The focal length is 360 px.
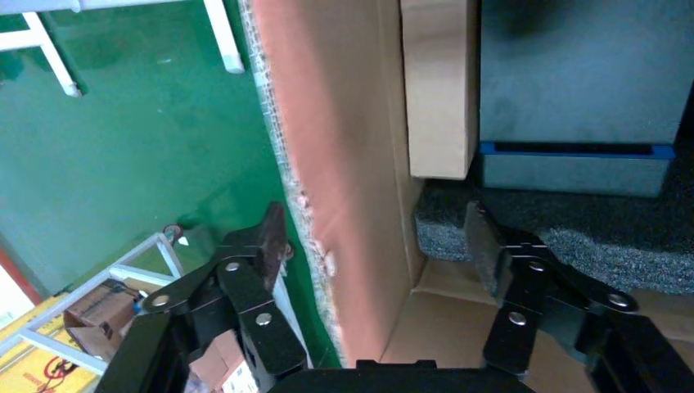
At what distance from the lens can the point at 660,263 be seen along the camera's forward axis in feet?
0.841

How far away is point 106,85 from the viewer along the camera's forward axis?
4.072 feet

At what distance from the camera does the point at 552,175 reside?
1.046ft

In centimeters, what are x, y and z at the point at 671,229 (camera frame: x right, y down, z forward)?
(24.5, 2.2, 26.7)

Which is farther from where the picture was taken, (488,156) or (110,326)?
(110,326)

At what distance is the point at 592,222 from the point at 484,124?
12.2 cm

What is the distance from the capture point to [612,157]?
0.294 m

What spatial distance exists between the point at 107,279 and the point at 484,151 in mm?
1469

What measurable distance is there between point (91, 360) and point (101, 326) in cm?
18.9

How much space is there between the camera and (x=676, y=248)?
25.4cm

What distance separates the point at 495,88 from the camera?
0.310 m

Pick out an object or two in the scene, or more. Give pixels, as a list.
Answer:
- grey-blue case (581, 74)

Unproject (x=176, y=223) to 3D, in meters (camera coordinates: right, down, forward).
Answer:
(-0.775, 0.104, 1.604)

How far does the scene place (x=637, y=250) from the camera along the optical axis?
0.850 ft

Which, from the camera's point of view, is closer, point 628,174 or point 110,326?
point 628,174

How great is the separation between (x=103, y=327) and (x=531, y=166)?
134.8 centimetres

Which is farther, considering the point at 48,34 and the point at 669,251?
the point at 48,34

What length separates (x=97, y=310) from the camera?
1203 mm
